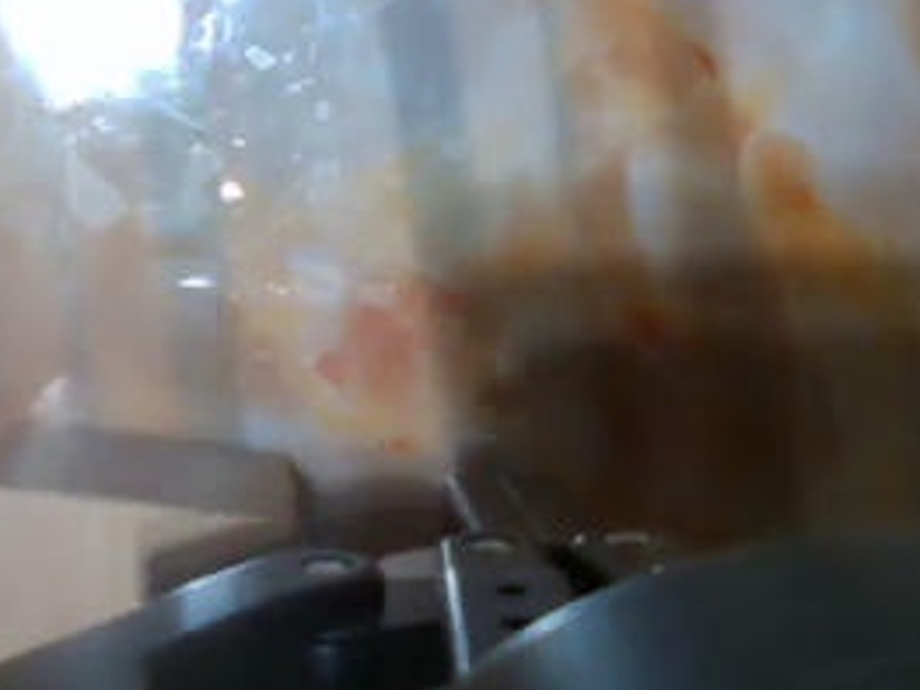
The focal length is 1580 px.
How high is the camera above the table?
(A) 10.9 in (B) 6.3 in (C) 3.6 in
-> A
